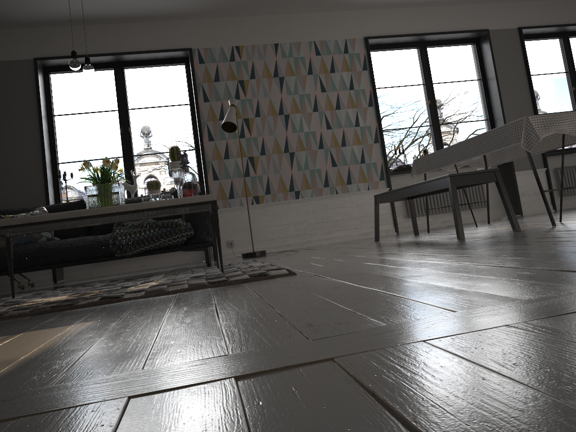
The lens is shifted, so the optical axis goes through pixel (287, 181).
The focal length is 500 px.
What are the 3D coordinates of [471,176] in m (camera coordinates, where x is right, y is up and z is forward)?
(1.29, 0.04, 3.50)

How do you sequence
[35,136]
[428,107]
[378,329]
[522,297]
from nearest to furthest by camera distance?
[378,329], [522,297], [35,136], [428,107]

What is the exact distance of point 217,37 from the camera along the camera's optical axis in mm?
6269

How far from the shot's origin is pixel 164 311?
1695 millimetres

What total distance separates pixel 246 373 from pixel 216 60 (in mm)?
5812

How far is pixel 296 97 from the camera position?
6.35 m

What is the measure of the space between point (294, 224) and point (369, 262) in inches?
143

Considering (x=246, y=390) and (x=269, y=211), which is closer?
(x=246, y=390)

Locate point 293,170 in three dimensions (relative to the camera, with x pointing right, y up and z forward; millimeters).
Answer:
(67, 141, 6232)

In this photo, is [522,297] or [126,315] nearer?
[522,297]

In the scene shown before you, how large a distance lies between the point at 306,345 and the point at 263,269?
1.81 metres

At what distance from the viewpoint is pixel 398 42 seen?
22.5ft

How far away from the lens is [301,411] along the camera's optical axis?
60 centimetres

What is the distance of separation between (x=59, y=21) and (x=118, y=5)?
0.77 m

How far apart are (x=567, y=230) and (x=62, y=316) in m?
2.69

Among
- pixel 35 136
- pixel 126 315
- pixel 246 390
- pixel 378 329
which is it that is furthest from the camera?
pixel 35 136

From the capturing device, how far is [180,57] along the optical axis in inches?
248

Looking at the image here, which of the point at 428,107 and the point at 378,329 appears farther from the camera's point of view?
the point at 428,107

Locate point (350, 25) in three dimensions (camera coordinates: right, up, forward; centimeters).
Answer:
(83, 208, 661)

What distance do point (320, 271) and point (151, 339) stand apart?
1.28m

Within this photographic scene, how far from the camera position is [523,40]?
701cm

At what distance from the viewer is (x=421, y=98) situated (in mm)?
40693

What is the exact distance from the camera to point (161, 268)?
560 cm
